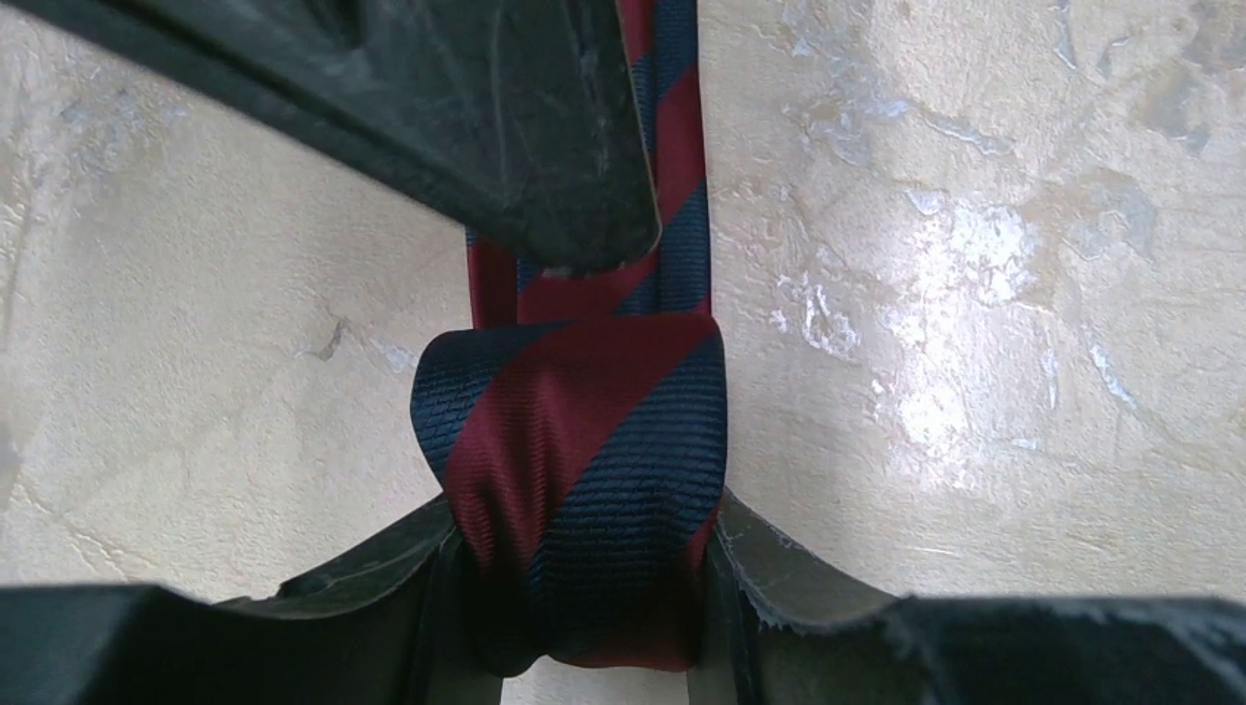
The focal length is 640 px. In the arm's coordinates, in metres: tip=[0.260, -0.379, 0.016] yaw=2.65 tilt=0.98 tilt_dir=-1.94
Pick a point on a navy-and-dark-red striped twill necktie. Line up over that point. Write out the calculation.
Navy-and-dark-red striped twill necktie: at (569, 397)
Spot straight below the gripper: (607, 458)
Gap right in the image ≈ 0.008 m, ignoring height (the point only appears left of the landing spot because of the viewpoint)
Gap up in the image ≈ 0.011 m
Image right, in the arm's axes = (cos(yaw), sin(yaw)) = (cos(2.65), sin(2.65)) = (-0.882, 0.472)
Image up, in the arm's axes = (-sin(yaw), cos(yaw)) = (-0.472, -0.882)
Move = gap right · image right + gap up · image up = 0.008 · (-0.882, 0.472) + 0.011 · (-0.472, -0.882) = (-0.012, -0.006) m
New position = tip + move = (0.260, -0.379) + (-0.012, -0.006) = (0.248, -0.385) m
Distance to move = √((-0.012)² + (-0.006)²) = 0.013 m
Already lined up (within 0.02 m)? 0.013 < 0.02, so yes
